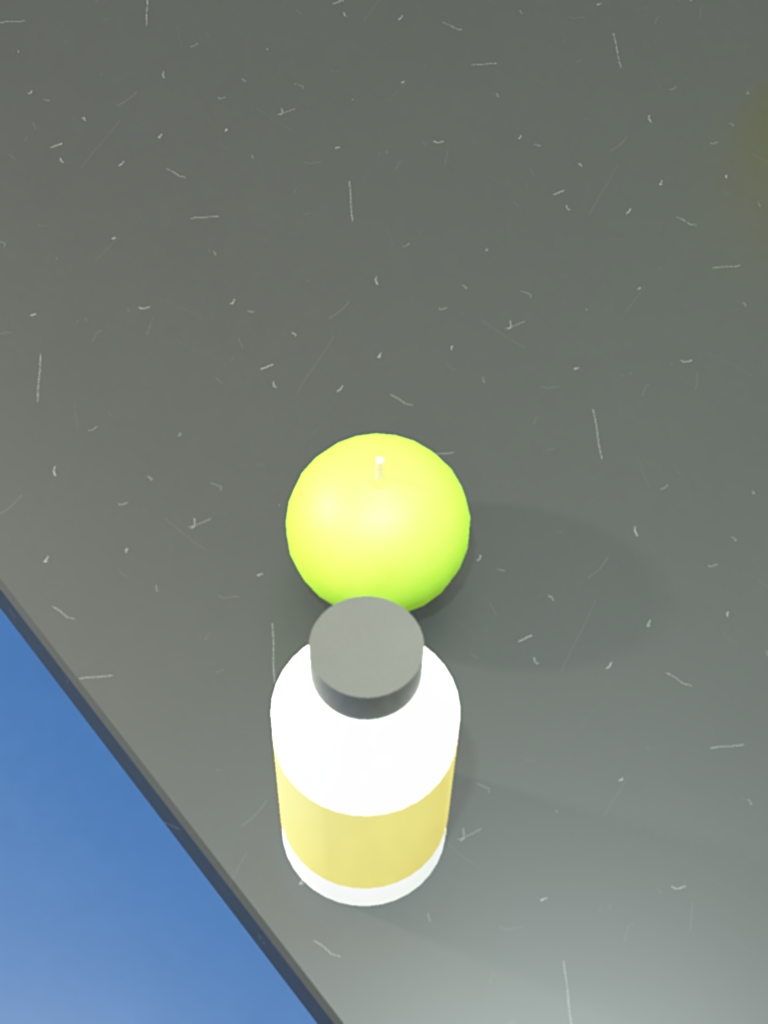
Work out how far the bottle near (365,753) is from the camera's viewpoint.
Answer: It's 43.0 cm away.
Give an estimate of the distance between the bottle near (365,753) and the surface at (13,545).
Answer: Around 20.2 cm, point to point.
In three-dimensional space, how far apart are the surface at (243,278) and the surface at (342,884)?
Answer: I get 26.2 cm.
Distance of the surface at (601,37) from the lens?
Answer: I'd estimate 73.1 cm.
Need depth of the surface at (342,884) from the camera.
Answer: It's 49.4 cm away.
How far back from the lens is the surface at (441,822)?
Answer: 48.7 cm or so.
